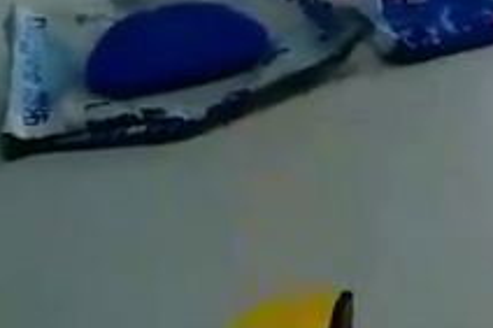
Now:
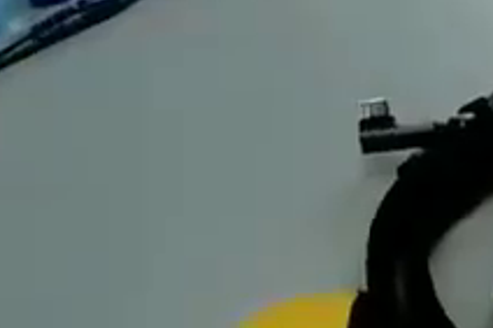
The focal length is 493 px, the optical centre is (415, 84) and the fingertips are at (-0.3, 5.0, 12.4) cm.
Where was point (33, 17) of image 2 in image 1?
[90, 108]
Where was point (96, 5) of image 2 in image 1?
[162, 123]
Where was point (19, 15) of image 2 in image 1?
[75, 95]
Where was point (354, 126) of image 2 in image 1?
out of view
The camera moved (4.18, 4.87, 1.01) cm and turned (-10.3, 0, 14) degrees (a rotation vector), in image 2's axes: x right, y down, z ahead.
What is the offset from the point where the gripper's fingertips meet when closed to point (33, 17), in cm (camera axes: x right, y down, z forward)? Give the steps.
Match in image 1: (90, 108)
Lens distortion: too large to triangulate
Depth by eye ≈ 20.4 cm
Right of the camera ≈ -20.5 cm
Down from the camera ≈ -3.6 cm
Offset = (right, down, depth) - fingertips = (-20.5, -3.6, 20.4) - (-0.3, 5.0, 12.4) = (-20.2, -8.6, 8.0) cm
Would the fingertips close on that exact spot? no
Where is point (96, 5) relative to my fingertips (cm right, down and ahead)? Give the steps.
Match in image 1: (162, 123)
Lens distortion: too large to triangulate
Depth by eye ≈ 20.9 cm
Right of the camera ≈ -16.1 cm
Down from the camera ≈ -4.0 cm
Offset = (right, down, depth) - fingertips = (-16.1, -4.0, 20.9) - (-0.3, 5.0, 12.4) = (-15.8, -9.0, 8.5) cm
Would the fingertips close on that exact spot? no
